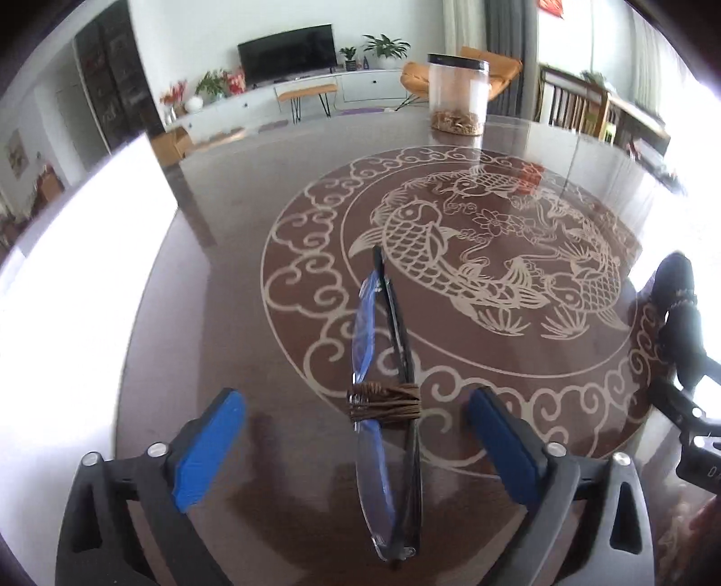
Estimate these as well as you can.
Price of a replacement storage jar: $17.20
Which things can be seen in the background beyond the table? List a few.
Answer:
Television, white cabinet, potted plants, curtains
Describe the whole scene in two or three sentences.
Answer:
A gripper with blue pads reaches over a shiny brown table decorated with a pale fish and flower design. Between its jaws is a pair of folded glasses tied with a brown band, and a clear jar stands farther back. Behind the table is a bright room with a television, a long white cabinet and some plants.
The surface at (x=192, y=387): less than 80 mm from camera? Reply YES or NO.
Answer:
NO.
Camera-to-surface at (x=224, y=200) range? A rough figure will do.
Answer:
258 mm.
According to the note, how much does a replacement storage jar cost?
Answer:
$17.20
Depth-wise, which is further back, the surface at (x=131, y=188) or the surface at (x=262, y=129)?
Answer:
The surface at (x=262, y=129).
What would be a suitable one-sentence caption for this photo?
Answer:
A gripper is poised around a pair of folded glasses on a decorated brown table.
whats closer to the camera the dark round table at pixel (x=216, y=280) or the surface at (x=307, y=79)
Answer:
The dark round table at pixel (x=216, y=280).
